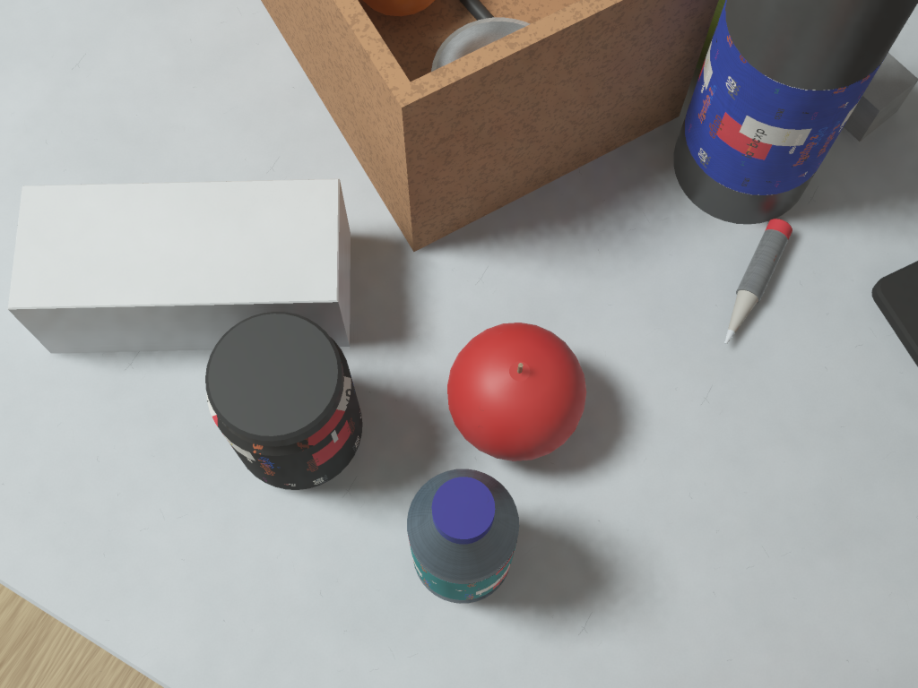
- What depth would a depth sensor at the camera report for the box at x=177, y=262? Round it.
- Approximately 0.64 m.
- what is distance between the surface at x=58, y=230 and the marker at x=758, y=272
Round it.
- Best guess: 0.41 m.
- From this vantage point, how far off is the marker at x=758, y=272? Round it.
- The camera is 0.71 m from the marker at x=758, y=272.
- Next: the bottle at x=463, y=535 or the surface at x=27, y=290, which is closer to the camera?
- The bottle at x=463, y=535, by the look of it.
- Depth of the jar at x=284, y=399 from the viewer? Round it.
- I'd say 0.58 m.
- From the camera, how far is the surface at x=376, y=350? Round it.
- 0.70 m.
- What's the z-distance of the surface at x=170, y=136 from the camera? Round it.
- Looks like 0.76 m.
